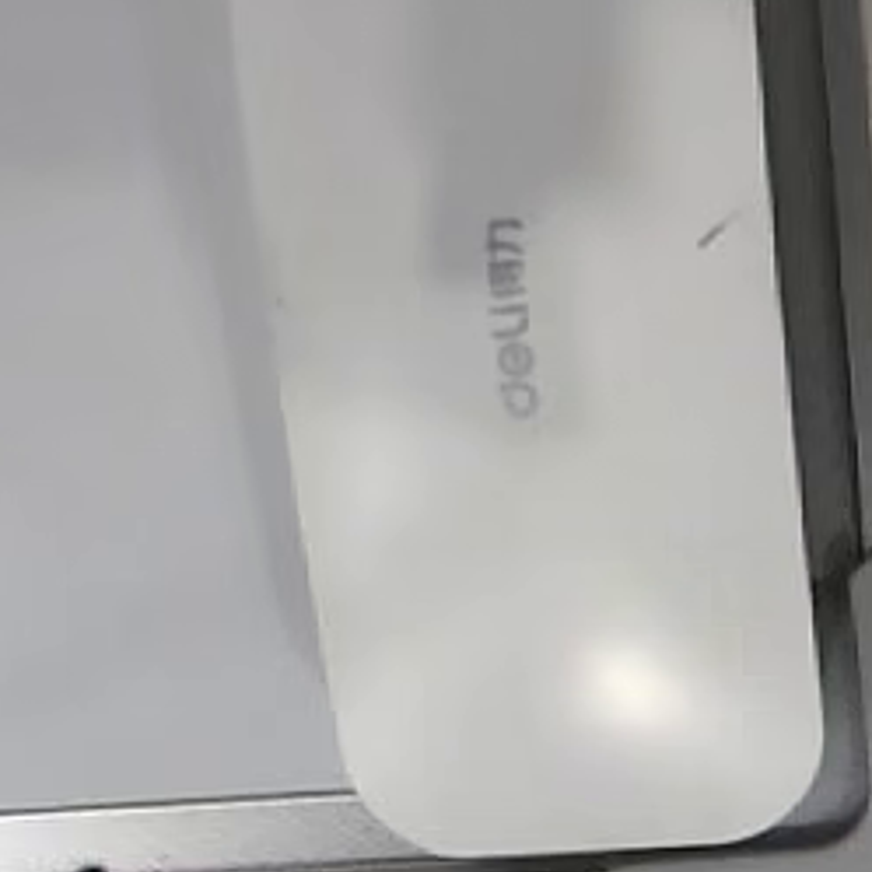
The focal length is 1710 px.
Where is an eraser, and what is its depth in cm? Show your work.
Location: (544, 365)
Edge pixels: (275, 362), (781, 317)
Apparent span = sqrt((781 - 275)^2 + (362 - 317)^2) = 508 px
Physical span: about 6.0 cm
Depth = focal length * physical span / apparent span = 1710 * 6.0 / 508 = 20.2 cm
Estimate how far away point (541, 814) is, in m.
0.21
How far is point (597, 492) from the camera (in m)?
0.20
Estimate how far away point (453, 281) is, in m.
0.20
